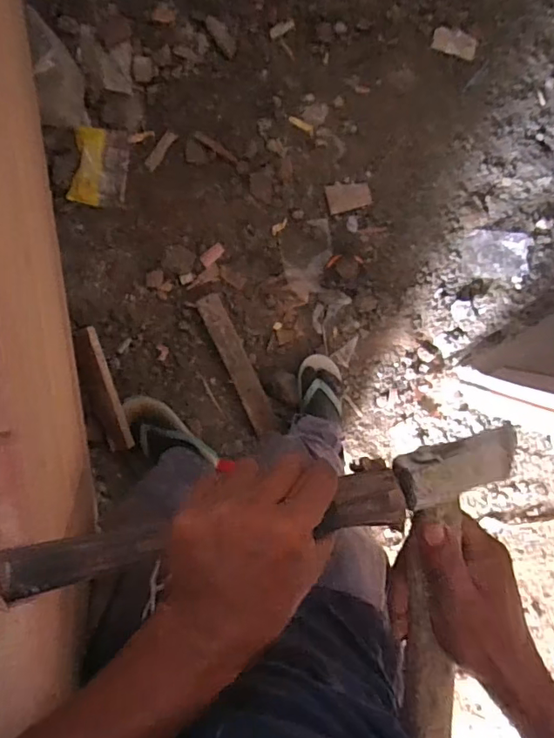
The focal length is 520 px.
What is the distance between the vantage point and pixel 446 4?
3.492 feet

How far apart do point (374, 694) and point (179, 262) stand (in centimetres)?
87.2

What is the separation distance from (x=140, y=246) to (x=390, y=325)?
56.3 centimetres

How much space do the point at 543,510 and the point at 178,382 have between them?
912 mm

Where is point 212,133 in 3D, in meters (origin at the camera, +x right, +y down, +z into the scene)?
(-0.132, -0.487, 1.068)

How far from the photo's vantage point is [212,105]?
1.06 metres

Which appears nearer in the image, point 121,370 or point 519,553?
point 121,370

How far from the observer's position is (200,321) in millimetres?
1096

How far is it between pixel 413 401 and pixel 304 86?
712 mm

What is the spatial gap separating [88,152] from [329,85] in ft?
1.69

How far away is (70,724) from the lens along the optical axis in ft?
0.88

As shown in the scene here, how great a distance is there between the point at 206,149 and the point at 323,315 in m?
0.42

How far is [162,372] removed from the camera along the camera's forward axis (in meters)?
1.11

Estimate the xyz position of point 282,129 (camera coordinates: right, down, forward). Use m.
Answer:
(0.012, -0.498, 1.073)

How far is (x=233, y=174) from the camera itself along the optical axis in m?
1.08

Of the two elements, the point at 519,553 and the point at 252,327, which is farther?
the point at 519,553

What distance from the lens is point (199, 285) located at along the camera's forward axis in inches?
43.27

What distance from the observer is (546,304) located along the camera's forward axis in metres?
1.10

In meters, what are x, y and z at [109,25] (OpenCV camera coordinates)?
(-0.334, -0.684, 1.029)

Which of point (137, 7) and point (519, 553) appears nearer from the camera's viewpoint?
point (137, 7)

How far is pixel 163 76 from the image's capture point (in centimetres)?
105.2
